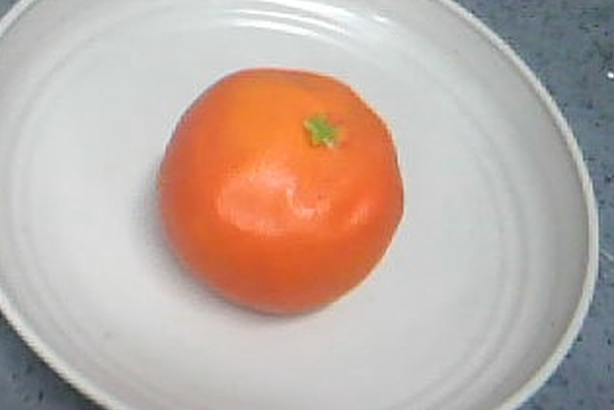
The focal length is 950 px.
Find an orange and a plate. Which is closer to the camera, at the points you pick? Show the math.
Orange: at (277, 172), depth ≈ 25.2 cm
Plate: at (78, 86), depth ≈ 31.9 cm
Comparison: 25.2 < 31.9
Closer: orange
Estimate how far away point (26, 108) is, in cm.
30.4
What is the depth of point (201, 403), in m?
0.27
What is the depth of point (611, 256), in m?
0.33
